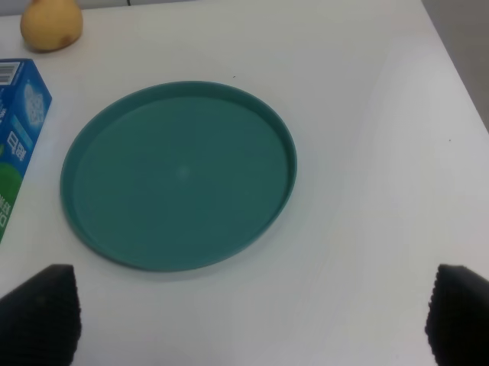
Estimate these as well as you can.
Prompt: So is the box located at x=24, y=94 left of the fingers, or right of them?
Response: Left.

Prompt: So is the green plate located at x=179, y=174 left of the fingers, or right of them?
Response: Left.

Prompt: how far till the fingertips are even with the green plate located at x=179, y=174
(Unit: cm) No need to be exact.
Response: 33cm.

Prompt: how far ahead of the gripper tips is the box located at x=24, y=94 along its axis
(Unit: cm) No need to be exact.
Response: 37cm.

